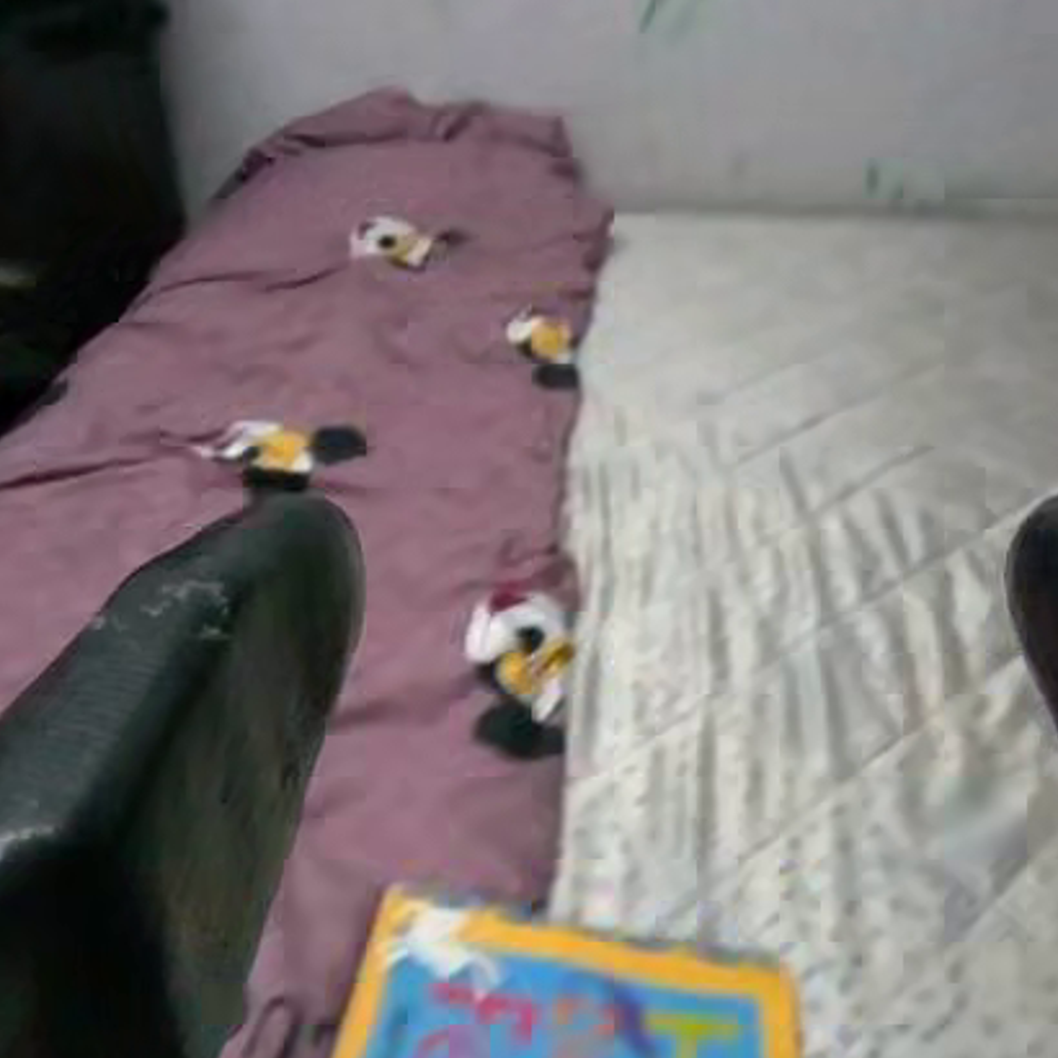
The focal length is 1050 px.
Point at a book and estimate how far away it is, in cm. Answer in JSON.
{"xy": [486, 1005], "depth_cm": 42.6}
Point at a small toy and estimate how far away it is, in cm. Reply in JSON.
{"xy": [538, 334], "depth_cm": 97.4}
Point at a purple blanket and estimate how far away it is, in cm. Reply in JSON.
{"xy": [256, 321], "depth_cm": 102.7}
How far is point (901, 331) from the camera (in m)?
1.103
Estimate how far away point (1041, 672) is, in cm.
9.7
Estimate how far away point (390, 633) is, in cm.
63.1
